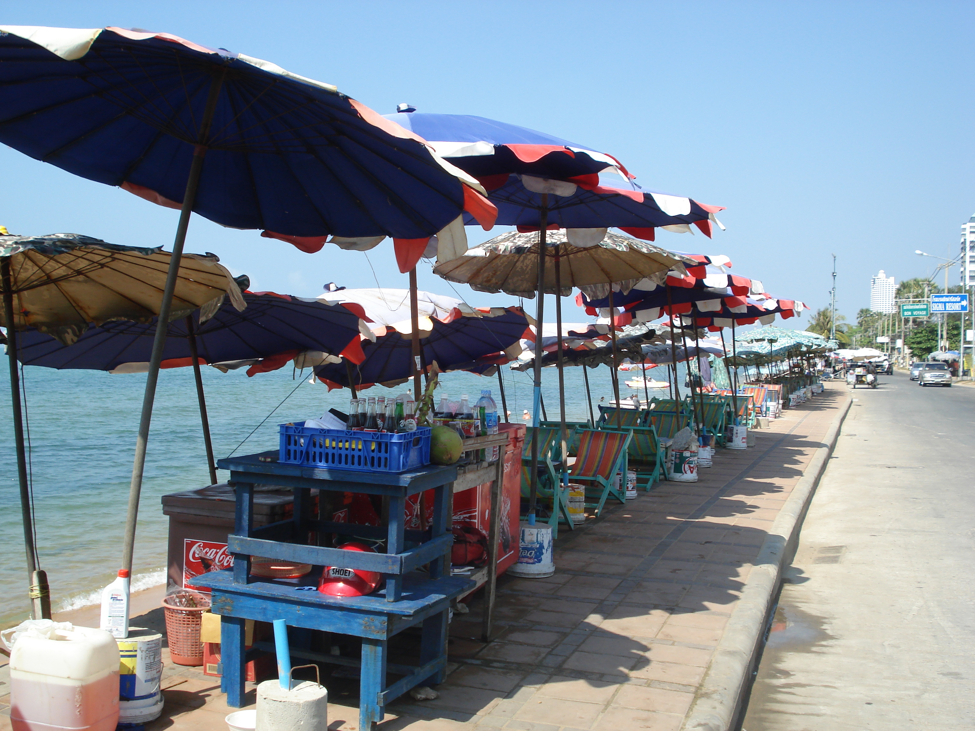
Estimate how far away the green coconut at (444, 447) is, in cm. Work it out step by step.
Edge pixels: (445, 425), (445, 465)
Physical span ≈ 18.1 cm
Span in the image = 465 - 425 = 40 px
Focal length ≈ 750 px
Distance from the camera = focal length * physical span / span in the image = 750 * 18.1 / 40 = 339.4 cm
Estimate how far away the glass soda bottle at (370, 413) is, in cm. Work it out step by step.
Edge pixels: (370, 396), (370, 430)
Physical span ≈ 15.6 cm
Span in the image = 430 - 396 = 34 px
Distance from the camera = focal length * physical span / span in the image = 750 * 15.6 / 34 = 344.1 cm
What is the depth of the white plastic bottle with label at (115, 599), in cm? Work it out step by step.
Edge pixels: (120, 569), (118, 638)
Physical span ≈ 28.5 cm
Span in the image = sqrt((120 - 118)^2 + (638 - 569)^2) = 69 px
Distance from the camera = focal length * physical span / span in the image = 750 * 28.5 / 69 = 309.8 cm
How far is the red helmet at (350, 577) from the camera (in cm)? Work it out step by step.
Edge pixels: (320, 578), (381, 578)
Physical span ≈ 26.2 cm
Span in the image = 381 - 320 = 61 px
Distance from the camera = focal length * physical span / span in the image = 750 * 26.2 / 61 = 322.1 cm
